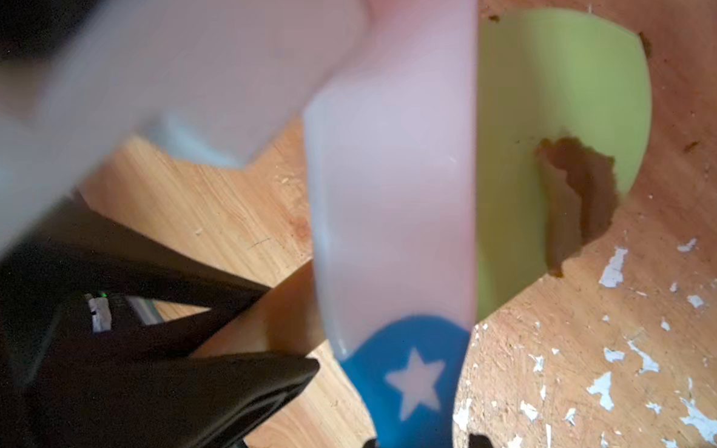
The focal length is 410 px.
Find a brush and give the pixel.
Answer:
(400, 176)

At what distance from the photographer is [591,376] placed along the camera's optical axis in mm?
185

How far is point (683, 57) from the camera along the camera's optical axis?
0.169 meters

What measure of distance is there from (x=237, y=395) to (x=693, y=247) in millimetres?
197

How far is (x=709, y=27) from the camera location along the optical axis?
16.4cm

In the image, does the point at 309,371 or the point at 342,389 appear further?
the point at 342,389

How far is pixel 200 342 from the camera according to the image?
126 mm

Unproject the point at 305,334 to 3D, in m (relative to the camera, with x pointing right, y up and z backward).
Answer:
(-0.015, -0.031, -0.128)

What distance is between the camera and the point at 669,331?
0.559 ft

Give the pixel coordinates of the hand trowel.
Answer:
[562,81]

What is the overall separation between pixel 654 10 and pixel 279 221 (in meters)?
0.228

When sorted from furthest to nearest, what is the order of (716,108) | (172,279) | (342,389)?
(342,389), (716,108), (172,279)

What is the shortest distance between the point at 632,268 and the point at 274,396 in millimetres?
168

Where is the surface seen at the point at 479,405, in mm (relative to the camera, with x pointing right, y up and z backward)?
(65, -91, -209)

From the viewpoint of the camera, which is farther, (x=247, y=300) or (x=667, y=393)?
(x=667, y=393)

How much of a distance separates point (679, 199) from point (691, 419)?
97 millimetres

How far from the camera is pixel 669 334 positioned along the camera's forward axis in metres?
0.170

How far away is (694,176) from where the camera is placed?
0.166 m

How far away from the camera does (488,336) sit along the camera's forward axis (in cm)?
20.7
